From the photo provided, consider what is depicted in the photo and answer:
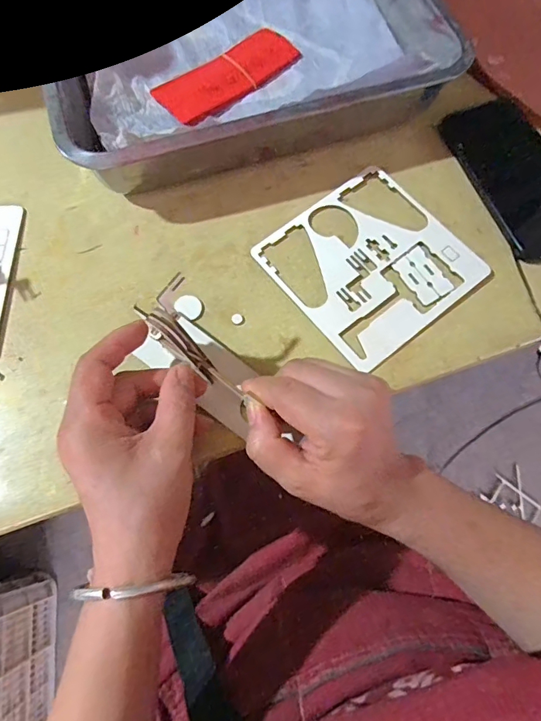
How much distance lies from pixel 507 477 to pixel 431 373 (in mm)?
856

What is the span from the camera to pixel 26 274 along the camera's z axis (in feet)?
1.21

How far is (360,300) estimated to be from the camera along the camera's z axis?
0.36 m

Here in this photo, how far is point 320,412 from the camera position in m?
0.26

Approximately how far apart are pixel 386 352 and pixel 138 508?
0.690 feet

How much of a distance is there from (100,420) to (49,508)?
0.354 feet

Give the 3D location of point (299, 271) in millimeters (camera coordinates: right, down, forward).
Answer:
(24, -74, 373)

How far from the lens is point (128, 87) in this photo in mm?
419

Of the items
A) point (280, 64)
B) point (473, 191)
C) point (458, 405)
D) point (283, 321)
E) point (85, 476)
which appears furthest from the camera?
point (458, 405)

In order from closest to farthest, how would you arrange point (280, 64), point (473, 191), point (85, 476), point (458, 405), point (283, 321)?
point (85, 476), point (283, 321), point (473, 191), point (280, 64), point (458, 405)

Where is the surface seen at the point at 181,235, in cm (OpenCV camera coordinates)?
(-7.6, -10.7, 38.7)

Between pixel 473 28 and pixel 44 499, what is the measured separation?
1.900 ft

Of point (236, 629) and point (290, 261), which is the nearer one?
point (290, 261)

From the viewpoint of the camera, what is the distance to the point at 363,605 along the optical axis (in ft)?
1.21

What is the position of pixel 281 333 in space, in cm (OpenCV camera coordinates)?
(0.9, -2.1, 35.5)

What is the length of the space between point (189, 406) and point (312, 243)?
0.599 ft

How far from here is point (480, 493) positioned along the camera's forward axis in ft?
3.39

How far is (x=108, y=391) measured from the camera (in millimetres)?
271

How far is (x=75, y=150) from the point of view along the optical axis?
0.33m

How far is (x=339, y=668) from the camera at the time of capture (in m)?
0.32

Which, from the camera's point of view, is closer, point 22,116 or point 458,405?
point 22,116

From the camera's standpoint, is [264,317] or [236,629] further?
[236,629]

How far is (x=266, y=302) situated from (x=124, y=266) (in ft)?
0.41
